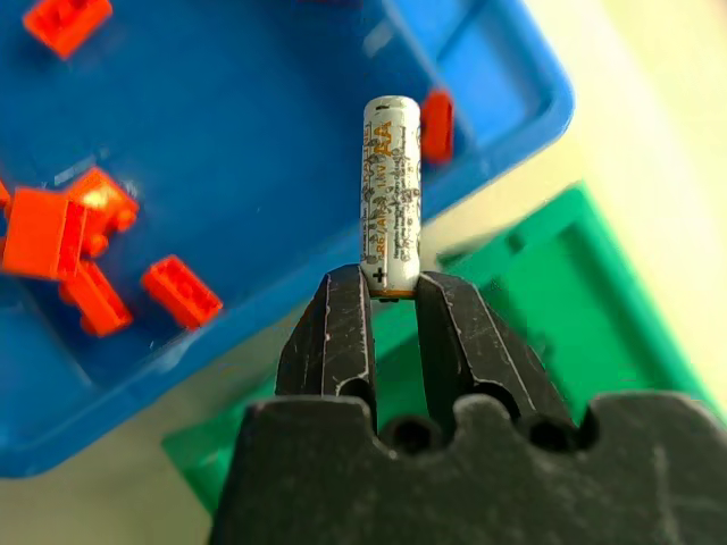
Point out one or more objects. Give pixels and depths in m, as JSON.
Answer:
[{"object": "battery", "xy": [392, 196], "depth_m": 0.108}]

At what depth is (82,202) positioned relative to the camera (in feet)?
0.575

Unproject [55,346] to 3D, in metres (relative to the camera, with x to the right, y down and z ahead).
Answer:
(-0.119, 0.030, 0.174)

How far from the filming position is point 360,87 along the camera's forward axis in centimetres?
20.6

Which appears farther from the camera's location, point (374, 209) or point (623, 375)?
point (623, 375)

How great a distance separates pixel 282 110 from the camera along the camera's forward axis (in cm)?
20.3

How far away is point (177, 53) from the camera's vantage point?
0.200 metres

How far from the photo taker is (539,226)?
14.8 centimetres

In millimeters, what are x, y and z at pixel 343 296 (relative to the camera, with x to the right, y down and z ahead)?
(-3, 5, 89)

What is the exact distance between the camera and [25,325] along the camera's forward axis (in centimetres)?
16.8

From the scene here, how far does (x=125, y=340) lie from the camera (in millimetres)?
182

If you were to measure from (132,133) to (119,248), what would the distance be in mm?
51

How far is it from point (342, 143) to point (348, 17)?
0.061m

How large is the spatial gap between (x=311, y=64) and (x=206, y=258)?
102 millimetres

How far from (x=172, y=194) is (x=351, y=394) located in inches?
6.28

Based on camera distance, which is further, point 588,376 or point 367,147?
point 588,376

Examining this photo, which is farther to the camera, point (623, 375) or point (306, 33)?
point (306, 33)

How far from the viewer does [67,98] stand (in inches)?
7.51
